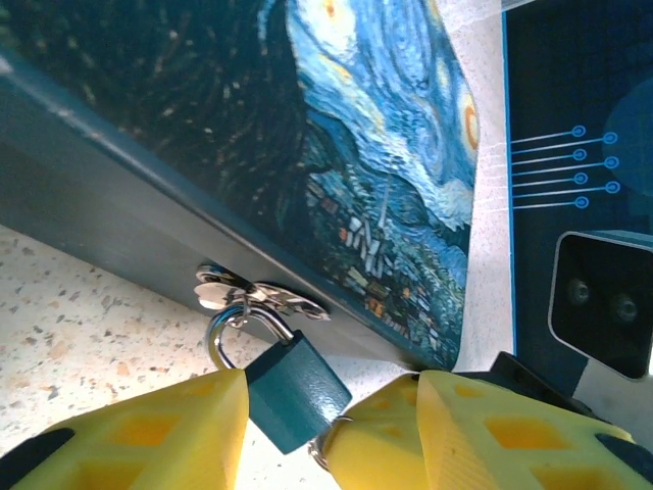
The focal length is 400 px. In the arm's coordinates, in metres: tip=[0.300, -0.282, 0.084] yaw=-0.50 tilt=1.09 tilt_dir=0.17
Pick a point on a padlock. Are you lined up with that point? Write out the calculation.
Padlock: pixel (298, 395)
Going straight down, the gripper lands at: (289, 382)
Offset right in the image ≈ 0.002 m
Offset up in the image ≈ -0.004 m
Image right, in the arm's axes = (cos(yaw), sin(yaw)) = (cos(-0.50), sin(-0.50)) = (0.878, -0.479)
Image up, in the arm's axes = (-sin(yaw), cos(yaw)) = (0.479, 0.878)
Move = offset right × image right + offset up × image up = 0.002 × (0.878, -0.479) + (-0.004) × (0.479, 0.878) = (0.000, -0.004) m
Target = tip + move = (0.300, -0.282) + (0.000, -0.004) = (0.300, -0.286) m
Length of the move = √(0.000² + (-0.004)²) = 0.004 m
Lined up (within 0.02 m)? 0.004 < 0.02, so yes
